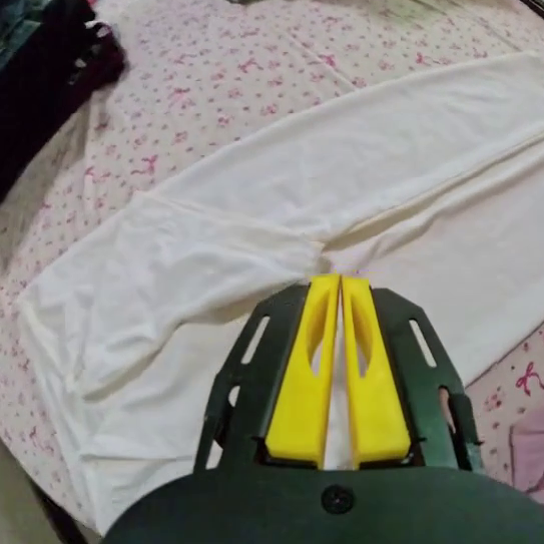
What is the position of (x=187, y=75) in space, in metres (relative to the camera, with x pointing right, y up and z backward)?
(-0.146, 0.300, -0.378)

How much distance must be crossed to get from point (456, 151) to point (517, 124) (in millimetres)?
126

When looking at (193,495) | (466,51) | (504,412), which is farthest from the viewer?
(466,51)

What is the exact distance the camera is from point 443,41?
0.309m

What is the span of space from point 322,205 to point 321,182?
0.027 metres

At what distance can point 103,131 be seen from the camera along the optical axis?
1.258 ft

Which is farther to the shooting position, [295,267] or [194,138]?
[194,138]

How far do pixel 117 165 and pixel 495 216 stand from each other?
0.473 m

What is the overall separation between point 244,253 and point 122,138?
0.277m

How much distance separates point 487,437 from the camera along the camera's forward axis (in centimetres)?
18.4

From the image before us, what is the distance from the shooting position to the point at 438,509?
3.5cm

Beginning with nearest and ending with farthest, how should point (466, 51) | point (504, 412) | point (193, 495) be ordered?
point (193, 495), point (504, 412), point (466, 51)

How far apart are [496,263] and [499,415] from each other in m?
0.154

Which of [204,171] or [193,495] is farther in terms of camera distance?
[204,171]

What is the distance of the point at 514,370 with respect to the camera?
0.193 metres

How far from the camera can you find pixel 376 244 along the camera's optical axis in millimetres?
252

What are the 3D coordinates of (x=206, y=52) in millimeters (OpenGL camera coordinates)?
(-127, 355, -385)

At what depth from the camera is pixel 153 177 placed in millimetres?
331

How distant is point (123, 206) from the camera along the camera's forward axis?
0.331 meters

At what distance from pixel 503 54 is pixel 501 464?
0.611 m

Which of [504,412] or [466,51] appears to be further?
[466,51]

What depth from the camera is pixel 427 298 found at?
23.0 centimetres

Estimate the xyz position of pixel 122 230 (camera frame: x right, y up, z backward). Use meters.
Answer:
(-0.179, 0.048, -0.317)
